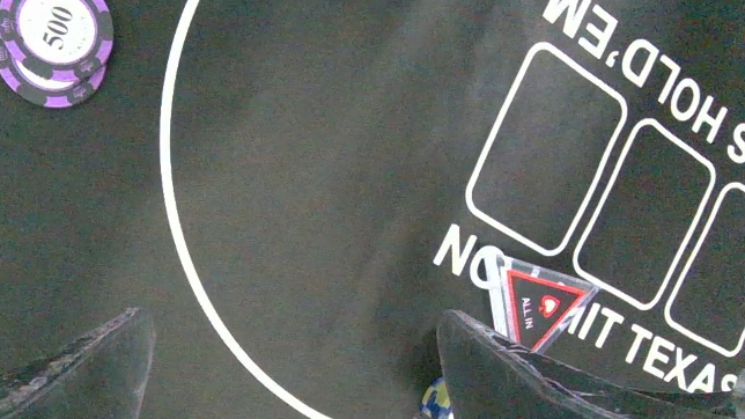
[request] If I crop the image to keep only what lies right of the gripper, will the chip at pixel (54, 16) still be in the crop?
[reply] no
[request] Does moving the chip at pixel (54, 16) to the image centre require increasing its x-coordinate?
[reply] yes
